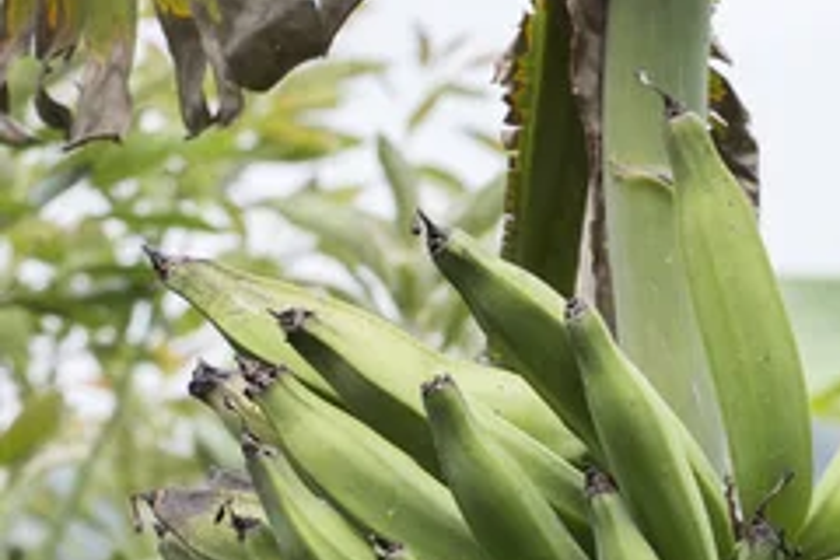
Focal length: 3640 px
How long is the green banana at pixel (740, 327) from one end to the other?
A: 0.4 m
B: 0.2 m
C: 0.6 m
Answer:
B
the depth at the banana stem at pixel (680, 64)?
A: 0.4 m
B: 0.2 m
C: 0.8 m
D: 1.8 m
Answer:
D
Could you tell me how far apart the banana stem at pixel (680, 64) and the green banana at pixel (740, 327) really are? Round it.
Answer:
0.2 m
Let me know the depth of the green banana at pixel (740, 327).
A: 1.6 m
B: 0.8 m
C: 0.4 m
D: 3.4 m
Answer:
A
Is the green banana at pixel (740, 327) small enough across to fit a 0.02 m opening?
A: Yes
B: No
Answer:
B
